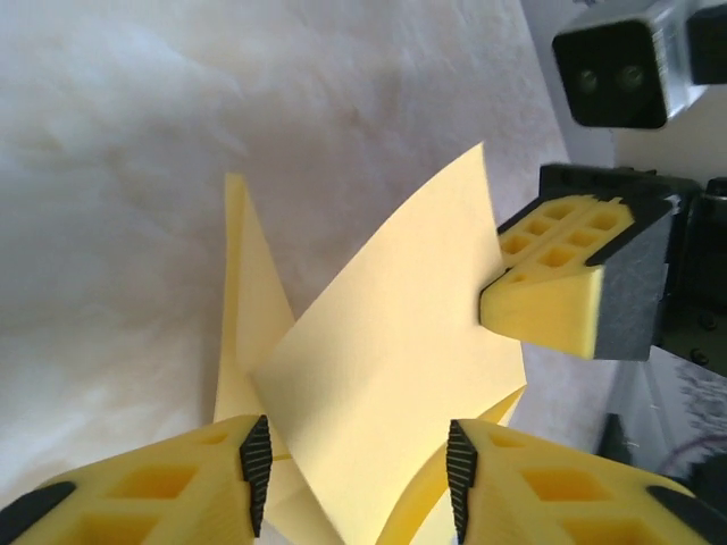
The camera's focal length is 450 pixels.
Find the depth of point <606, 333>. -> roughly 150 millimetres
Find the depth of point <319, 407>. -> roughly 117 millimetres
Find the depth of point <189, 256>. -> roughly 161 millimetres
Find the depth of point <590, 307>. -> roughly 143 millimetres
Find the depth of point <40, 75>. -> roughly 134 millimetres
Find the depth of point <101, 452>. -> roughly 130 millimetres
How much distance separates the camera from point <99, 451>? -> roughly 130 millimetres
